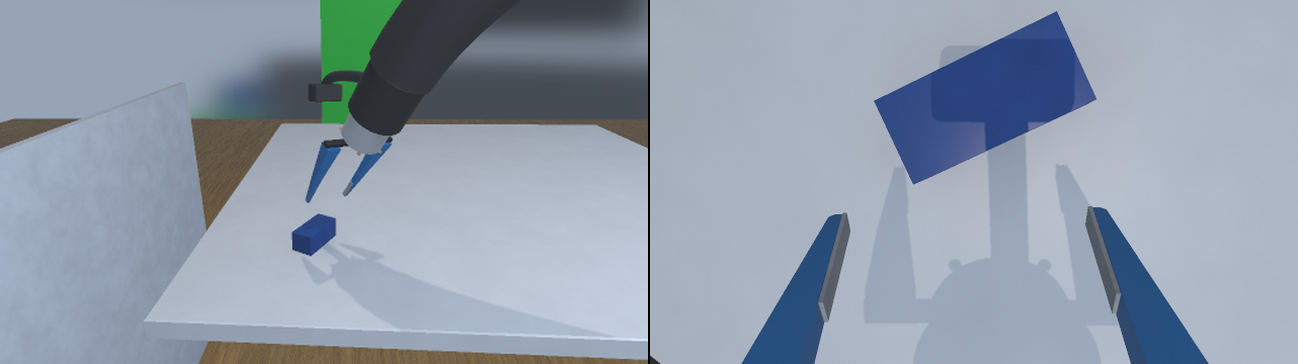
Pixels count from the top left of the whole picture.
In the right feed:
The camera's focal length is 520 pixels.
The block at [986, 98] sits 19cm from the camera.
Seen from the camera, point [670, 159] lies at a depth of 24cm.
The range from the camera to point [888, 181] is 23cm.
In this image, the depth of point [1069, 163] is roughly 22cm.
